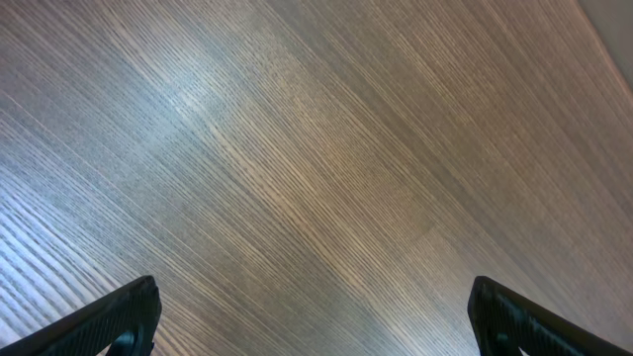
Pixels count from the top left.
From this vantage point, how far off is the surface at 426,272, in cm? Estimated at 30.1 centimetres.
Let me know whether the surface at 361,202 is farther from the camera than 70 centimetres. nope
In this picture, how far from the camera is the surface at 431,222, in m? Depth: 0.301 metres.
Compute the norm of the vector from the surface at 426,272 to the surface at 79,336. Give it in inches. Somewhere around 11.3 inches.
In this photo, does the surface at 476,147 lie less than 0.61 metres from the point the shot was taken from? yep
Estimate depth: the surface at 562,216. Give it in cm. Maybe 34.0 centimetres.
